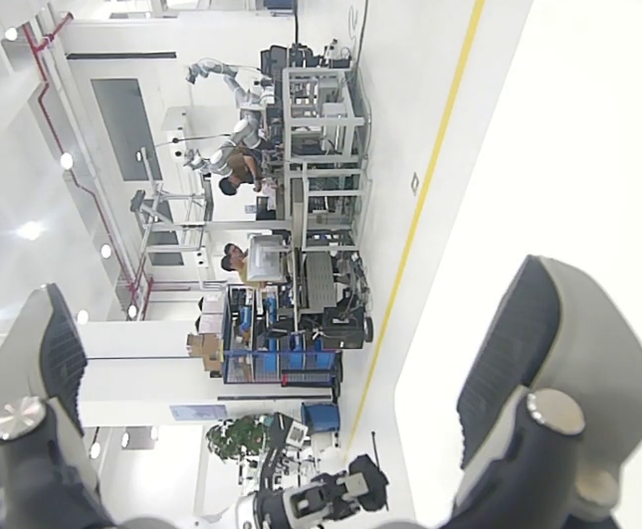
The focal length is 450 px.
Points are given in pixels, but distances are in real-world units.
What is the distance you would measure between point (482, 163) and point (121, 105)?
709.6 cm

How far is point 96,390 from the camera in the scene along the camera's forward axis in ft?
18.015

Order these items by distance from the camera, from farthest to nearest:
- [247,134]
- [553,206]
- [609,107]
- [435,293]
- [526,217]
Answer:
1. [247,134]
2. [435,293]
3. [526,217]
4. [553,206]
5. [609,107]

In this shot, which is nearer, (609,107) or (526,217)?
(609,107)

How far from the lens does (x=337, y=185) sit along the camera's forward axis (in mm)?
4656

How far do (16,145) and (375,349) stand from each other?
4819mm

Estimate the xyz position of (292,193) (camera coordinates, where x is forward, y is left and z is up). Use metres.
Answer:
(4.639, 0.338, 0.753)

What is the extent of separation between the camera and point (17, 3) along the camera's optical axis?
3.929 meters

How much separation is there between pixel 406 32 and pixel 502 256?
10.059ft

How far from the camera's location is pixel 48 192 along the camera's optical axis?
556.0 centimetres

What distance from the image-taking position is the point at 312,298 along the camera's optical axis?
477.4 cm

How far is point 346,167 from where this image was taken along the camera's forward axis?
455.6 centimetres

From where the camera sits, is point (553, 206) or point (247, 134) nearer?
point (553, 206)

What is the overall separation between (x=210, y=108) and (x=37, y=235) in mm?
2963

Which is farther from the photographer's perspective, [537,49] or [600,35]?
[537,49]

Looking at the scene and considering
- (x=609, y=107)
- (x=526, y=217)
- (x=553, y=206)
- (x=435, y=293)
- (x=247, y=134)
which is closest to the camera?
(x=609, y=107)

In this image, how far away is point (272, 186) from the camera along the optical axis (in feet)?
15.625

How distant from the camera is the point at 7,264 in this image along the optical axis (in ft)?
16.213

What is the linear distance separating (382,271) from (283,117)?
6.090 ft

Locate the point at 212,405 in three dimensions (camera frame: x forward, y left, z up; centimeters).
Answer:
(569.4, 145.2, -182.6)

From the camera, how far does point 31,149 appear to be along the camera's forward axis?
522.1 cm

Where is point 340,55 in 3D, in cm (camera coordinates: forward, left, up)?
(491.3, -18.7, 234.1)

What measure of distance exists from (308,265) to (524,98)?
14.385 ft
